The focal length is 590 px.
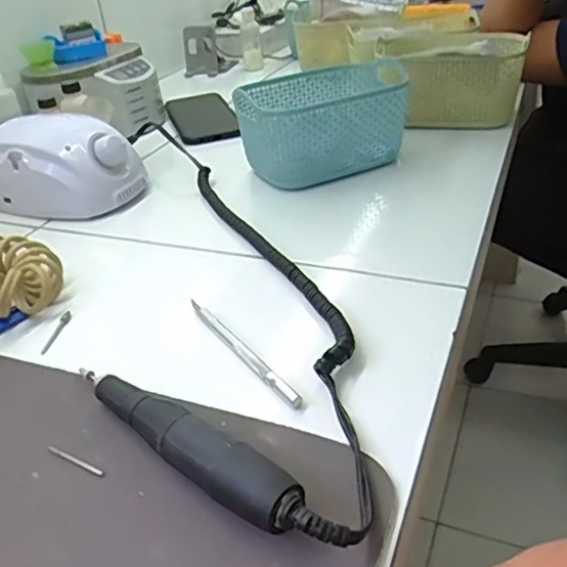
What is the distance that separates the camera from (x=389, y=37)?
2.453ft

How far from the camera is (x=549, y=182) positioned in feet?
3.74

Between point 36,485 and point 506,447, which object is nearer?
point 36,485

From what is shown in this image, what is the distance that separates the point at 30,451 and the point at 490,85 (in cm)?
57.9

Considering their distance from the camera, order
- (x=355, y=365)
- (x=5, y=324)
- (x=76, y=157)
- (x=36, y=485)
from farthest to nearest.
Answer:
(x=76, y=157) → (x=5, y=324) → (x=355, y=365) → (x=36, y=485)

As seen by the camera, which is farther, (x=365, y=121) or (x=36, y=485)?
(x=365, y=121)

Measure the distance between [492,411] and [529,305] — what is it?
470 mm

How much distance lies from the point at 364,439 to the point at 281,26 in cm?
94.1

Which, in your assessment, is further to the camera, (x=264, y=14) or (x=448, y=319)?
(x=264, y=14)

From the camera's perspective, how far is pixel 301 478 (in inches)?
11.43

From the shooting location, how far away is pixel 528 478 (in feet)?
4.18

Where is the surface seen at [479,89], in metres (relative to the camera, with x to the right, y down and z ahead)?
(0.216, -0.214, 0.654)

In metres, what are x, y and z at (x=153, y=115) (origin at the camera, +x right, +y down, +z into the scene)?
(-0.169, -0.219, 0.769)

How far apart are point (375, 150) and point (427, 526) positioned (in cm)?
82.2

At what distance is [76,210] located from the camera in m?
0.57

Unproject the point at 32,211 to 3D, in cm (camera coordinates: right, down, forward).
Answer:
(-24.6, -7.1, 58.0)

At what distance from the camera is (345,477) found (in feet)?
0.94

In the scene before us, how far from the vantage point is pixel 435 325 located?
38.8 centimetres

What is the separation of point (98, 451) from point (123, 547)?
0.06 m

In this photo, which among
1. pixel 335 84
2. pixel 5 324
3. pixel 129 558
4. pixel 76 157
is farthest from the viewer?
pixel 335 84

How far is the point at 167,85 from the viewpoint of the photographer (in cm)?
101.7

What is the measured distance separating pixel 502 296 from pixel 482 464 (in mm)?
615

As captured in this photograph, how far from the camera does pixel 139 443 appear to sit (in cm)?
31.4
